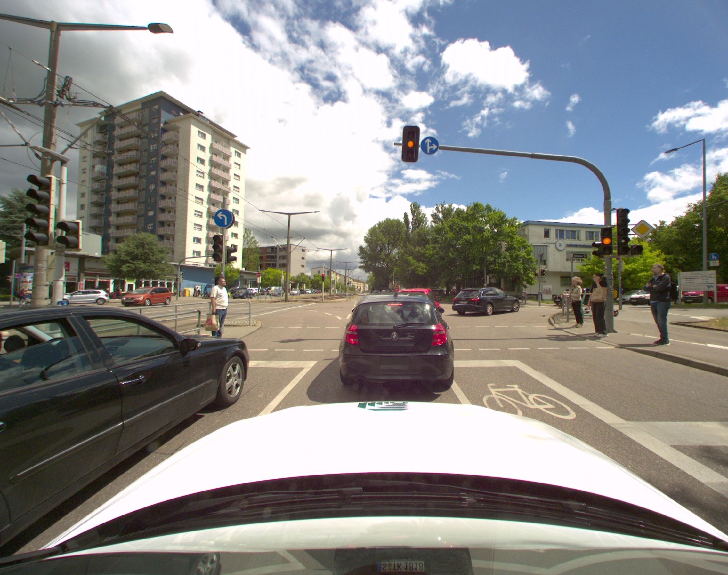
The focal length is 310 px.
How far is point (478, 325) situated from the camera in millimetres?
11537

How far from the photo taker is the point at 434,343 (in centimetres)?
420

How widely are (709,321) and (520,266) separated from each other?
22145 millimetres

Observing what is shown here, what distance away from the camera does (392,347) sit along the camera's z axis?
4.17m

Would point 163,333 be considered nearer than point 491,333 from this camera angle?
Yes

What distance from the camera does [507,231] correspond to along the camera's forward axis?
112ft

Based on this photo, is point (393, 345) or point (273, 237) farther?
point (273, 237)

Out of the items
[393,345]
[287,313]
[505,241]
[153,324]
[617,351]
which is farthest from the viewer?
[505,241]

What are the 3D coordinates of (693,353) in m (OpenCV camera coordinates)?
(6.60, 1.30, 5.89)

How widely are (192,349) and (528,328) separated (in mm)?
10303

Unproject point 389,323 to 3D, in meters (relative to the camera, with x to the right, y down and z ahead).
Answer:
(0.36, 0.48, 4.17)

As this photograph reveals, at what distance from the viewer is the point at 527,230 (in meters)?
41.1

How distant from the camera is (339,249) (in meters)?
63.8

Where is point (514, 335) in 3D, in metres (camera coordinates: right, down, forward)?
(4.55, 1.42, 9.09)

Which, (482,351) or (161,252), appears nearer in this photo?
(482,351)

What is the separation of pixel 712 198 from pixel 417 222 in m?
62.2

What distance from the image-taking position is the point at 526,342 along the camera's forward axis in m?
7.94

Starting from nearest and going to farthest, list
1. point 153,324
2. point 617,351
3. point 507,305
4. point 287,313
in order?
point 153,324, point 617,351, point 507,305, point 287,313

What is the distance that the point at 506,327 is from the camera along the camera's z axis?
423 inches

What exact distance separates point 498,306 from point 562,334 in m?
7.37

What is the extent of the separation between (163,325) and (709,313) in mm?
21632

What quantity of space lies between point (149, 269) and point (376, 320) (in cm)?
4948

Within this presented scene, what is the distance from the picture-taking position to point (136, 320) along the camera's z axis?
296 cm
